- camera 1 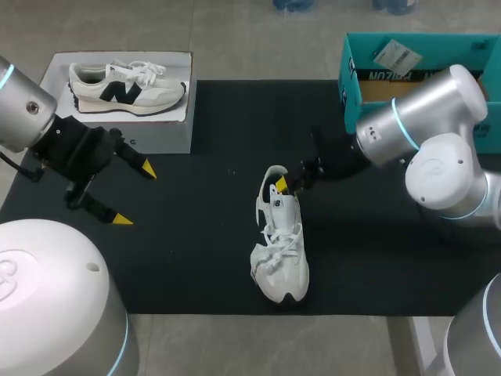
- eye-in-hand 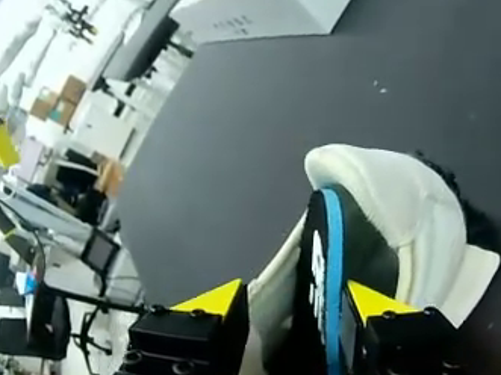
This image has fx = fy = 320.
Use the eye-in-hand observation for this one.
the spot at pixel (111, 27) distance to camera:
3301 mm.
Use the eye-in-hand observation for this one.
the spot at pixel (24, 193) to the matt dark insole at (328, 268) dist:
2087 mm.
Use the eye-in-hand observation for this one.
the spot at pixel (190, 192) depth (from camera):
423 mm.
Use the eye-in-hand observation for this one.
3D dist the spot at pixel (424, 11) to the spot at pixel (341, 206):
254 mm.
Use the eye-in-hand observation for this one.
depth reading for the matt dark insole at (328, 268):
107 mm.
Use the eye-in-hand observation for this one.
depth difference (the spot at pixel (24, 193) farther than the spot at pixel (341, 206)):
1512 mm.
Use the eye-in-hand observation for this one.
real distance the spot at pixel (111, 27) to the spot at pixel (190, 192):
3833 mm.
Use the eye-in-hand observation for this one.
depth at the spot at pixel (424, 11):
240 mm.
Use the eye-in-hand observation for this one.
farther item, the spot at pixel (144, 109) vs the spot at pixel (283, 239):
The spot at pixel (144, 109).
